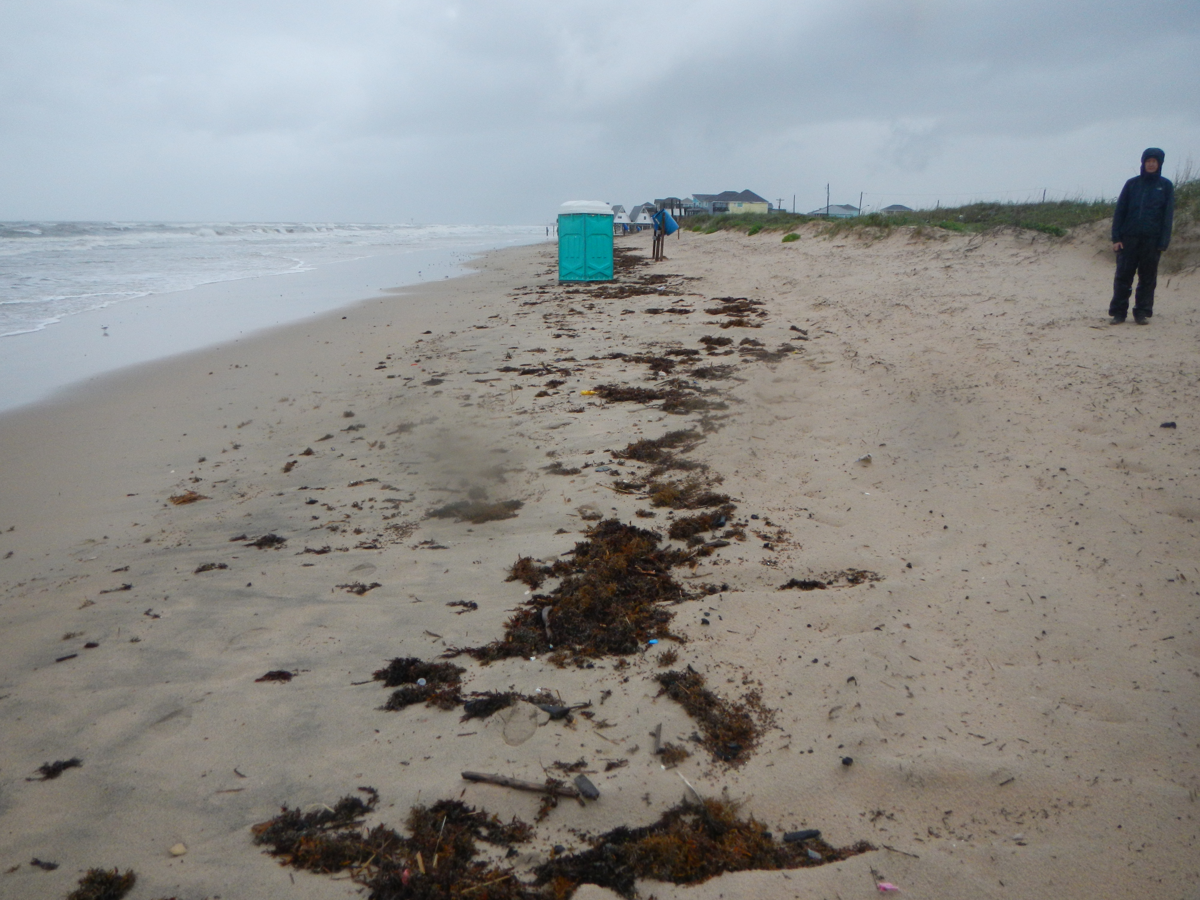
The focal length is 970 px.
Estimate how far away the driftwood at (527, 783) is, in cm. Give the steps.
Edge pixels: (461, 774), (579, 793)
Actual size ~ 34.9 cm
Size in the image = sqrt((579 - 461)**2 + (793 - 774)**2) = 120 px
Distance = focal length * actual size / size in the image = 970 * 34.9 / 120 = 282.1 cm
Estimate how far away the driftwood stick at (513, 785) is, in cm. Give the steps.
Edge pixels: (461, 774), (579, 794)
Actual size ~ 35.0 cm
Size in the image = sqrt((579 - 461)**2 + (794 - 774)**2) = 120 px
Distance = focal length * actual size / size in the image = 970 * 35.0 / 120 = 282.9 cm
